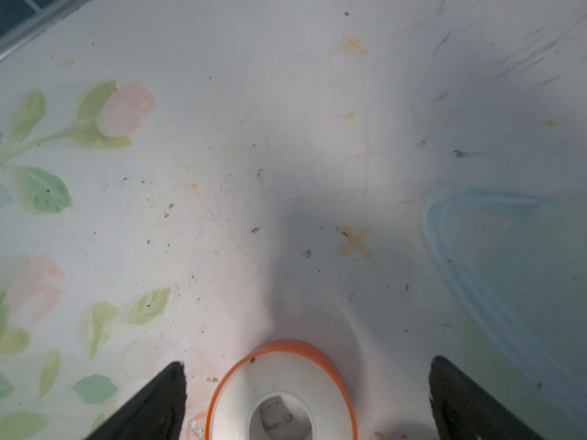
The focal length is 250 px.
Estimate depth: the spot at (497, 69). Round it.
Looks like 17 cm.
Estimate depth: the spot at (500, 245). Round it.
Looks like 14 cm.
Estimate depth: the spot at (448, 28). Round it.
Looks like 18 cm.
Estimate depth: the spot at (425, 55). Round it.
Looks like 18 cm.
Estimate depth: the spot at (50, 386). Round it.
Looks like 16 cm.
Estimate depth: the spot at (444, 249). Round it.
Looks like 15 cm.
